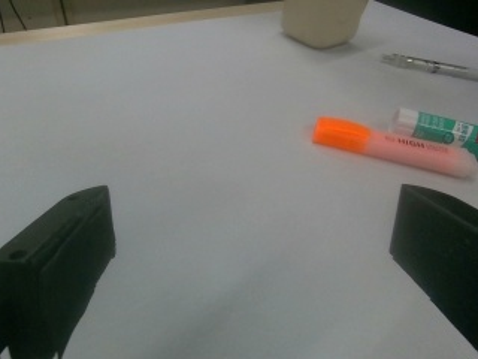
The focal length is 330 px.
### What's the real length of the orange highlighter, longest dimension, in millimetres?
119

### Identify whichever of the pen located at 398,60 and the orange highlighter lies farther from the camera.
pen

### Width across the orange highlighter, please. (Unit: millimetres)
20

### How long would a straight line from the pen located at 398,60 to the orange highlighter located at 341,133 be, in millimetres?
213

